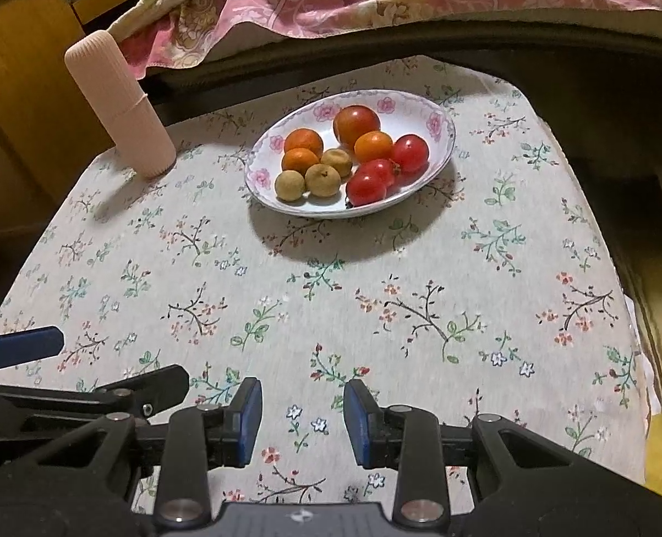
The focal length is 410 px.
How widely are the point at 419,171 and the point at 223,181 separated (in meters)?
0.197

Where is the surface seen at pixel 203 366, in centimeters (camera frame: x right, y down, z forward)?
(-8.7, 6.7, 26.7)

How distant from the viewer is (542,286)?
24.0 cm

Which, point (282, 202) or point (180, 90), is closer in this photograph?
point (282, 202)

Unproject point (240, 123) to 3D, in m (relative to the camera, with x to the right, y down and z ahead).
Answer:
(-0.107, -0.176, 0.466)

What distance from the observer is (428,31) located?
15.07 inches

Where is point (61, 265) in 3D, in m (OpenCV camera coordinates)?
(-0.295, -0.007, 0.383)

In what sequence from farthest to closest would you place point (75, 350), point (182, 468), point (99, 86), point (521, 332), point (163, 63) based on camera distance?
point (163, 63) > point (99, 86) > point (75, 350) > point (521, 332) > point (182, 468)

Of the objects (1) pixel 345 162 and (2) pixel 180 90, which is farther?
(2) pixel 180 90

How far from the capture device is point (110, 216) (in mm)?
418

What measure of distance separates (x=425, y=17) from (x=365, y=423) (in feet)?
1.307

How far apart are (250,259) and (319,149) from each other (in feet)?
0.387

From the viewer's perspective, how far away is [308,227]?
326 millimetres

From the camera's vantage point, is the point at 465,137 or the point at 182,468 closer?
the point at 182,468

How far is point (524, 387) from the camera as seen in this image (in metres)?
0.204

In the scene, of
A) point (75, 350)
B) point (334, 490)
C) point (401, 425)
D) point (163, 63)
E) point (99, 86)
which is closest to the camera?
point (401, 425)

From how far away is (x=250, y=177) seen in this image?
337 mm

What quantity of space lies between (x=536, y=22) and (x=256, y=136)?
34.9 cm

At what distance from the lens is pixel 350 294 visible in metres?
0.276

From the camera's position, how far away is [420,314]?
252 mm

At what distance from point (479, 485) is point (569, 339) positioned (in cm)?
17.8

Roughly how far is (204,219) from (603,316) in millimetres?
334

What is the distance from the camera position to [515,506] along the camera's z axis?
5.3 cm
